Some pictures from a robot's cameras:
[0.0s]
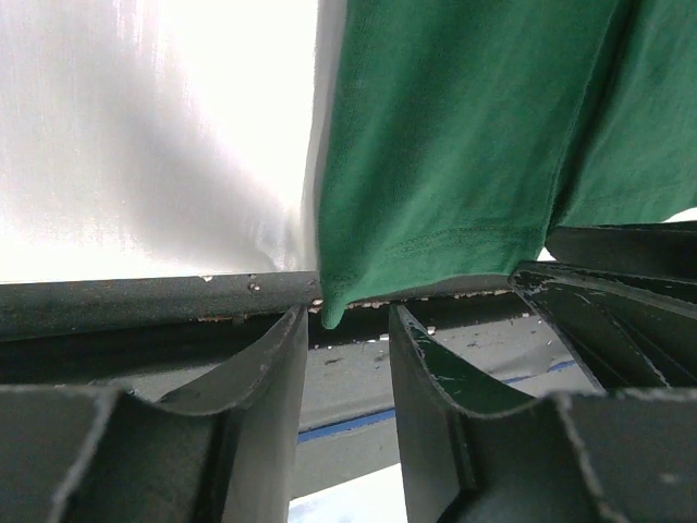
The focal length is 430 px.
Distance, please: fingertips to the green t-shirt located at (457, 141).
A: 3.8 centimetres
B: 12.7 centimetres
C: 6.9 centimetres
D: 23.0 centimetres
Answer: C
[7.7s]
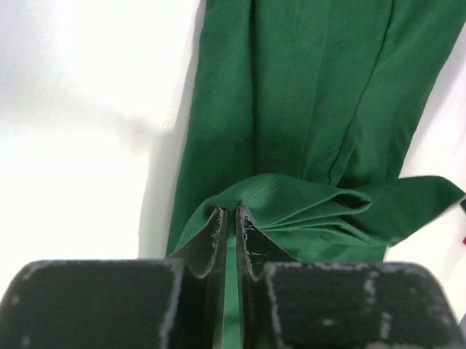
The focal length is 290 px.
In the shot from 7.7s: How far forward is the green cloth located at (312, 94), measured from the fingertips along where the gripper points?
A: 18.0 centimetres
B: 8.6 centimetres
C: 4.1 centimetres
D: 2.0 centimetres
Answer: B
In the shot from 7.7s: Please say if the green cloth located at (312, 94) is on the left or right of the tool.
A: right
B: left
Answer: A
